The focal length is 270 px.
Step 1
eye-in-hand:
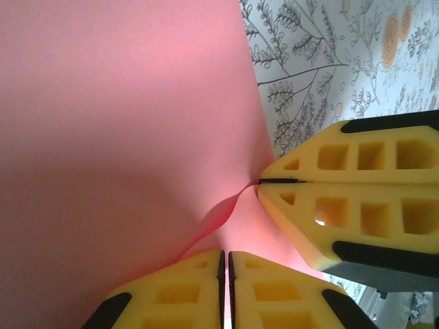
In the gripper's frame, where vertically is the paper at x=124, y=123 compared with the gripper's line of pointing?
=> 5.2 cm up
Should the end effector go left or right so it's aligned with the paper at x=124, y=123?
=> left
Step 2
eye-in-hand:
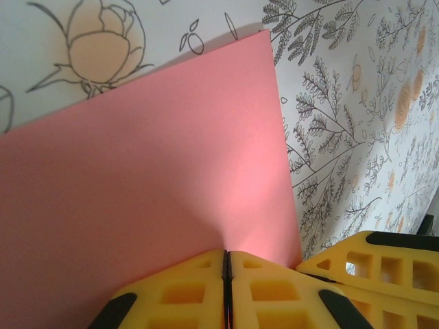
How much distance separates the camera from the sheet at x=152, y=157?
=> approx. 6.8 cm
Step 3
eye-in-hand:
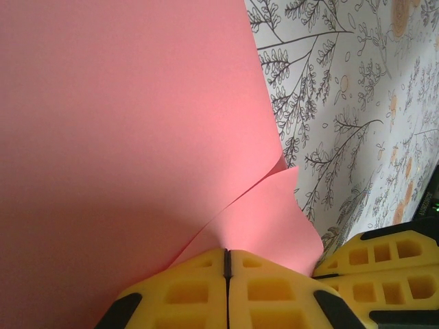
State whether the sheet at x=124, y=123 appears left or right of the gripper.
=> left
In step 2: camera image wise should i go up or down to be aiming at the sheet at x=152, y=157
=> up
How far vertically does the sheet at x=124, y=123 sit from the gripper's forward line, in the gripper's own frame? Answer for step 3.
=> 5.3 cm up
